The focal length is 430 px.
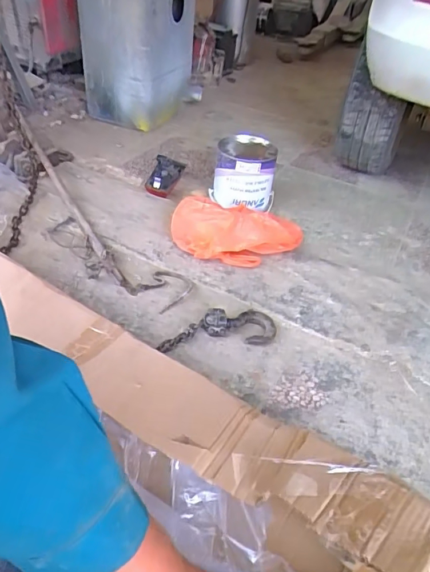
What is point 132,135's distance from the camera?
1514 millimetres

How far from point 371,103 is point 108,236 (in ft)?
2.425

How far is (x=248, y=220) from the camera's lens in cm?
94.3

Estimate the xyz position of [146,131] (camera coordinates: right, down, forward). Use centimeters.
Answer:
(-23.6, -53.4, 149.1)

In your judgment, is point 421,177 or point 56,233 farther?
point 421,177

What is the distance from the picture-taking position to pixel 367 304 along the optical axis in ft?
2.832

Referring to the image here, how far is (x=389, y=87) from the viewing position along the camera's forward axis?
0.986 metres

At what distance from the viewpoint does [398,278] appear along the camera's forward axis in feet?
3.109

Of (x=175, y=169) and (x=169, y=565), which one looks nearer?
(x=169, y=565)

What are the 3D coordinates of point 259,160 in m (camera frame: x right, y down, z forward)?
(0.107, -0.303, 1.041)

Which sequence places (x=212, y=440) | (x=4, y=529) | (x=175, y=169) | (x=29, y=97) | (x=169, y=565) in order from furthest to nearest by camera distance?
(x=29, y=97)
(x=175, y=169)
(x=212, y=440)
(x=169, y=565)
(x=4, y=529)

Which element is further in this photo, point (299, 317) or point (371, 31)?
point (371, 31)

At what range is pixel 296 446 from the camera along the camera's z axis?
0.471 meters

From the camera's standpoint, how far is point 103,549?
1.042 feet

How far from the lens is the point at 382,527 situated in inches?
15.24

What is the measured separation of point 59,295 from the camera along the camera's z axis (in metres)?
0.664

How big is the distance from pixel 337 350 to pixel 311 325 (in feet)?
0.219

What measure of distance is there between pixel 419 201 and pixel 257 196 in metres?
0.499

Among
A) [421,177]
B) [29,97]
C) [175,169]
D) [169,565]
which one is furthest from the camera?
[29,97]

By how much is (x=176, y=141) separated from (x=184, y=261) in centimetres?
69.4

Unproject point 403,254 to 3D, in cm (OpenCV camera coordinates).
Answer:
(45.7, -7.7, 104.4)

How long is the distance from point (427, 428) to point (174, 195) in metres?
0.832

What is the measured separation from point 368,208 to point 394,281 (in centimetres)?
32.9
